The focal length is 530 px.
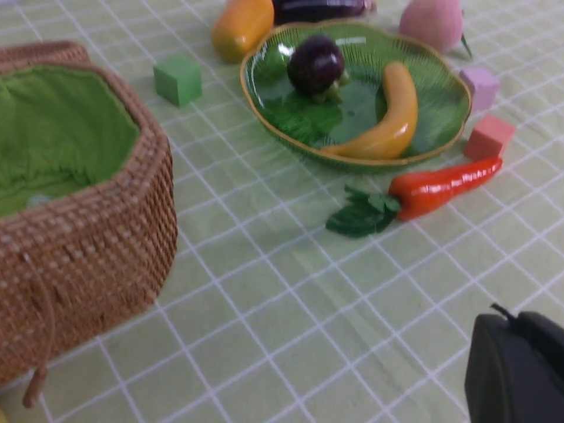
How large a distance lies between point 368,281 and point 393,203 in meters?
0.074

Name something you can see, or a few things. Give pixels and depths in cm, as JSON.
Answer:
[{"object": "peach", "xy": [430, 24], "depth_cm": 65.2}]

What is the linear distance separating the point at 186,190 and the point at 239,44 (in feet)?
0.701

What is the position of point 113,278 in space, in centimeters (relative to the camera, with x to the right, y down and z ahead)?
(-11.2, 4.5, 35.7)

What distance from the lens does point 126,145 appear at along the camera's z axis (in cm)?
39.0

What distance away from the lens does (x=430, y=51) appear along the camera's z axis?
24.05 inches

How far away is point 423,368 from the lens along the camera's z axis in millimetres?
409

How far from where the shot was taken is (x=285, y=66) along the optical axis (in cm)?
61.9

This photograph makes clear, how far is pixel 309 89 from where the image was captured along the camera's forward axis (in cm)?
57.5

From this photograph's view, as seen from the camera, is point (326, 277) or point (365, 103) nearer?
point (326, 277)

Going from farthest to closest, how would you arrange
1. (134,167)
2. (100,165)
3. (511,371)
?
(100,165) → (134,167) → (511,371)

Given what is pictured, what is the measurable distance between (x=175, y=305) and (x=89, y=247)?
11.8 cm

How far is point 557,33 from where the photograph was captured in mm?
828

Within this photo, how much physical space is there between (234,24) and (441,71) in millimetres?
248

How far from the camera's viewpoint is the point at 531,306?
463mm

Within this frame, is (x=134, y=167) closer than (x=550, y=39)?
Yes

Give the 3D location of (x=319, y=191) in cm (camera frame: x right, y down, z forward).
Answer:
(3.8, -2.0, 53.2)

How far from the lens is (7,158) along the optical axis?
432 millimetres
